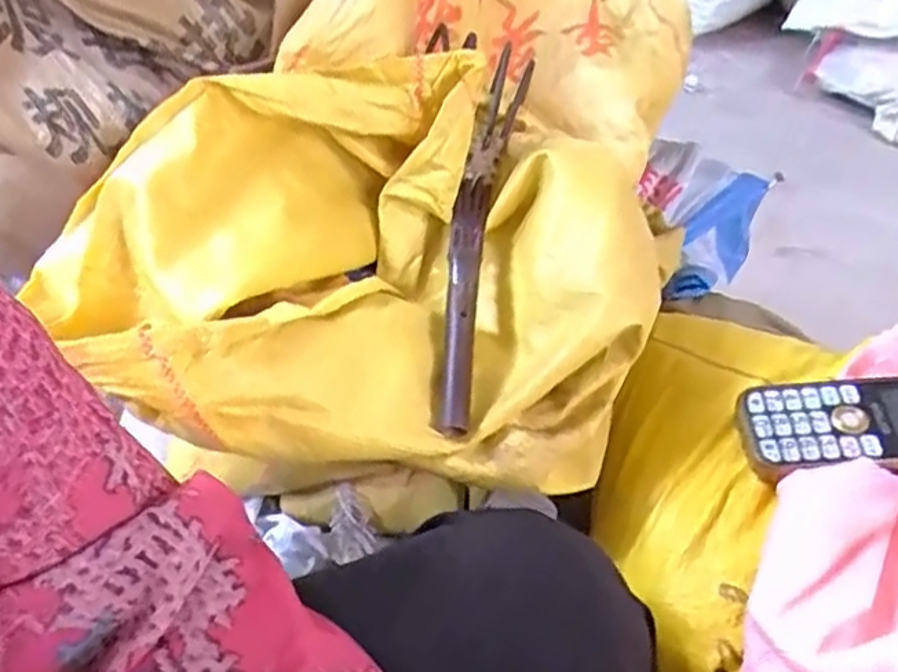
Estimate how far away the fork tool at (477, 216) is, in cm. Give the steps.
Opposite edges: (509, 43), (437, 429)
Physical size parallel to the image plane ≈ 24.5 cm
Apparent size = √((509 − 437)² + (429 − 43)²) = 393 px
Focal length ≈ 780 px
Depth = focal length × physical size / apparent size = 780 × 24.5 / 393 = 48.6 cm
